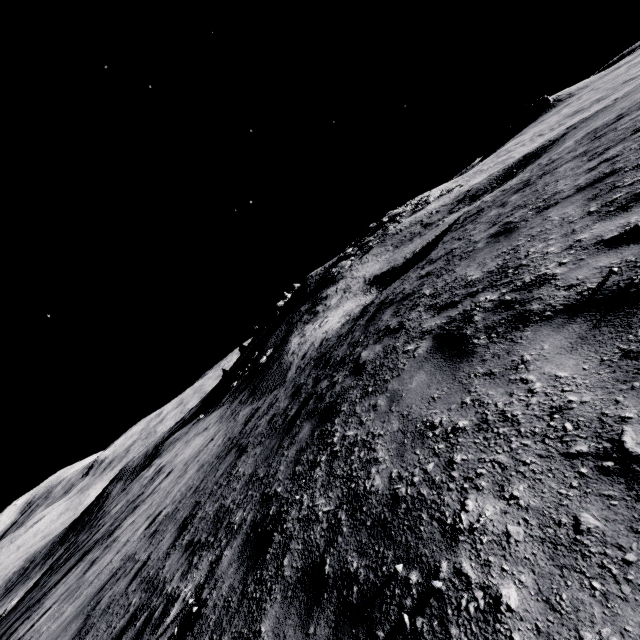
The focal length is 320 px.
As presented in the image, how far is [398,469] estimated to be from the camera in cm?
262

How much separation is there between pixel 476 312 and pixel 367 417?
1951 mm

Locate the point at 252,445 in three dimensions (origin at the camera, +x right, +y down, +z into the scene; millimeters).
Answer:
(-1702, 3165, 8070)

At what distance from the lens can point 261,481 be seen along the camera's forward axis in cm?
521

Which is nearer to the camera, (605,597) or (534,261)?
(605,597)

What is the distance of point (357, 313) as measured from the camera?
13617 millimetres

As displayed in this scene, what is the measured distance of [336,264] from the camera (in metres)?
40.6

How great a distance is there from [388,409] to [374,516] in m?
1.41

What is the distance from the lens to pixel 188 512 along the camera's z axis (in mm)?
7336

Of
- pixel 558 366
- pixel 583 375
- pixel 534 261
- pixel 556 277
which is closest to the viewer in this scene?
pixel 583 375

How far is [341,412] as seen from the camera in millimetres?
4859

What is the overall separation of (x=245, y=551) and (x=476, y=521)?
296cm

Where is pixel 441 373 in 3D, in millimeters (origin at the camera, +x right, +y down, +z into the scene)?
(1300, 572, 3424)

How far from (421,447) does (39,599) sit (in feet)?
49.3

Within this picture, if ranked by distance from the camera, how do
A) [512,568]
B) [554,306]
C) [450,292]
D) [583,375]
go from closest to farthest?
[512,568] → [583,375] → [554,306] → [450,292]

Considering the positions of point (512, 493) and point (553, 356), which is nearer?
point (512, 493)

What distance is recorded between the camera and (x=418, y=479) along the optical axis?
234 cm

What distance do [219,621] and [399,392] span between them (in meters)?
2.79

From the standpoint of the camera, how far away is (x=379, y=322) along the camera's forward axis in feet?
26.7

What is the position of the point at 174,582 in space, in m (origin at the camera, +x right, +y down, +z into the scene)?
(-2.02, 3.65, 4.45)

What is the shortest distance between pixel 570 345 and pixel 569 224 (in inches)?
119

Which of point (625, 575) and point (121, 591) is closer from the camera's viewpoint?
point (625, 575)

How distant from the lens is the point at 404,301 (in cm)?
798
